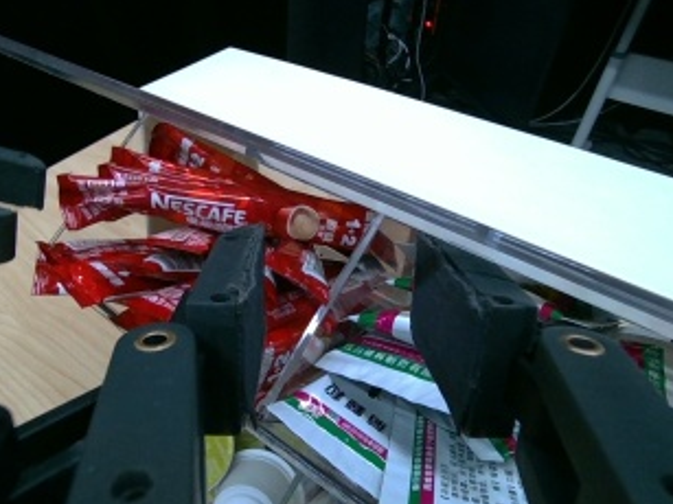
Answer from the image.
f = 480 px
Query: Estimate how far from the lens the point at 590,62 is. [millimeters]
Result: 1736
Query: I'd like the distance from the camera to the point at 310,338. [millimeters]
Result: 173
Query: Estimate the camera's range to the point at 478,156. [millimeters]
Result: 182
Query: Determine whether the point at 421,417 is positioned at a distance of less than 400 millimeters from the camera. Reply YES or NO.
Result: YES
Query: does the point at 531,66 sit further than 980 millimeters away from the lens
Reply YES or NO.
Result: YES
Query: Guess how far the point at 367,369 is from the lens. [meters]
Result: 0.17
